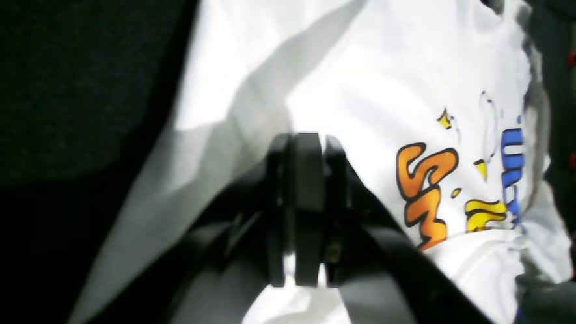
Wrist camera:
estimated depth of point (146, 252): 4.3 inches
real distance point (461, 82) to point (13, 164): 12.1 inches
range to point (43, 129): 4.0 inches
